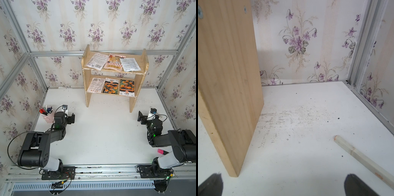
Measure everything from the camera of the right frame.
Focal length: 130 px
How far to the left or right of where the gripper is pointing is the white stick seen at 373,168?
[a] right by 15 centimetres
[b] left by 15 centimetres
[a] right by 15 centimetres
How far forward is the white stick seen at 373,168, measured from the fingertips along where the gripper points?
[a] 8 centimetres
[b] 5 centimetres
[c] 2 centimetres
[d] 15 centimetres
[a] 8 centimetres
